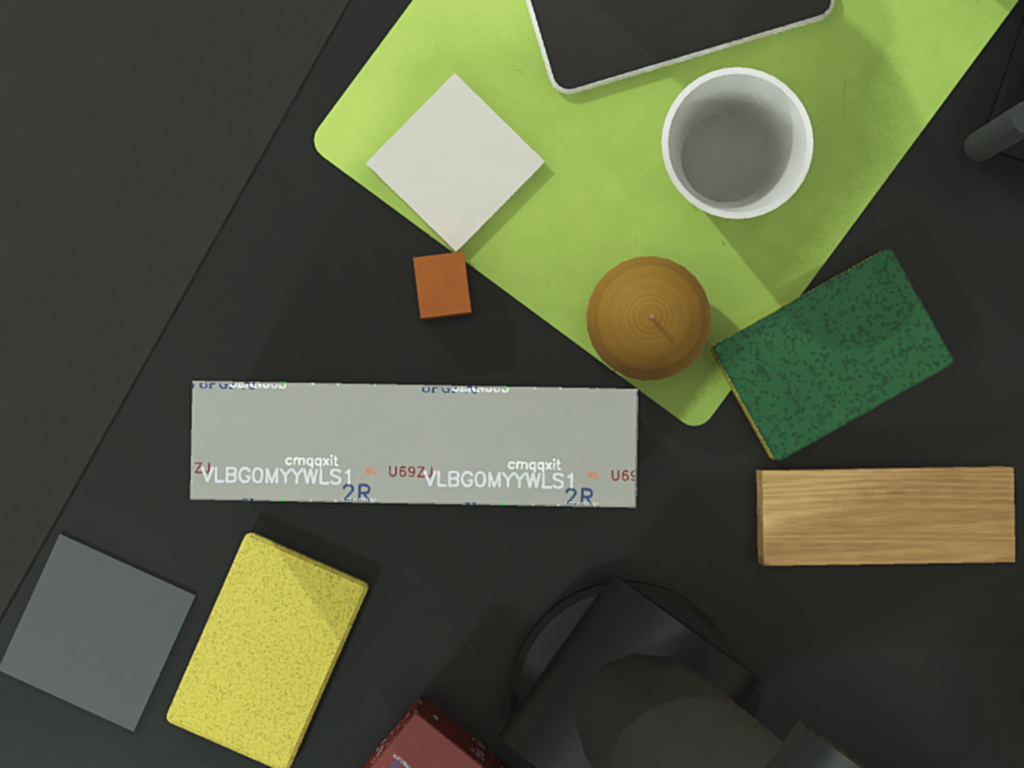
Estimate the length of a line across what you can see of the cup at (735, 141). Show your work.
Physical span ≈ 7.5 cm
Edges: (684, 90), (790, 196)
Span in pixels = √((790 - 684)² + (196 - 90)²) = 150 px
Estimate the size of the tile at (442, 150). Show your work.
Physical span ≈ 6.6 cm
Edges: (410, 118), (500, 207)
Span in pixels = √((500 - 410)² + (207 - 118)²) = 127 px
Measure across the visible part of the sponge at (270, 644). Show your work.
Physical span ≈ 10.7 cm
Edges: (226, 746), (309, 556)
Span in pixels = √((309 - 226)² + (746 - 556)²) = 207 px
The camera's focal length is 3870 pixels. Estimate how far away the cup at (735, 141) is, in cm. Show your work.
Depth = focal length · physical span / span in pixels = 3870 · 7.5 / 150 = 193.5 cm
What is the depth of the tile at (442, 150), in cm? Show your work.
Depth = focal length · physical span / span in pixels = 3870 · 6.6 / 127 = 201.1 cm
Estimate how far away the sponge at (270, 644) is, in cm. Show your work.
Depth = focal length · physical span / span in pixels = 3870 · 10.7 / 207 = 200.0 cm
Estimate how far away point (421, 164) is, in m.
2.014
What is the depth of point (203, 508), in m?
2.021
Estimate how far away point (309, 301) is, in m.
2.022
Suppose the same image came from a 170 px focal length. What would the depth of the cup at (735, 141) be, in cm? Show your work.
Depth = focal length · physical span / span in pixels = 170 · 7.5 / 150 = 8.5 cm
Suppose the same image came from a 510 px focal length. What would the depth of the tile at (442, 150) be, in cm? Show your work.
Depth = focal length · physical span / span in pixels = 510 · 6.6 / 127 = 26.5 cm
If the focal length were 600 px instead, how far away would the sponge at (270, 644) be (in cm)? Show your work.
Depth = focal length · physical span / span in pixels = 600 · 10.7 / 207 = 31.0 cm
